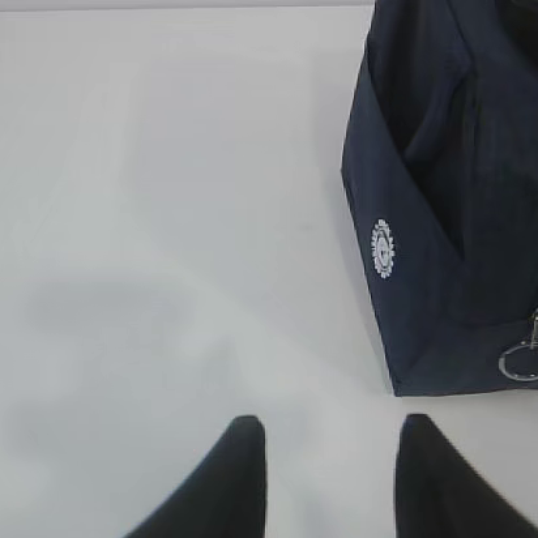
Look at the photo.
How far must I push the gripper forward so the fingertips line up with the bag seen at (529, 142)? 6.4 inches.
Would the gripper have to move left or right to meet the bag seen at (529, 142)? Right.
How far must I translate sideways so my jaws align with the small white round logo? 1.2 inches to the right.
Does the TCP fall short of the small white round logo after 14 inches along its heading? Nope.
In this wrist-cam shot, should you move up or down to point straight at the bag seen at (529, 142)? Up.
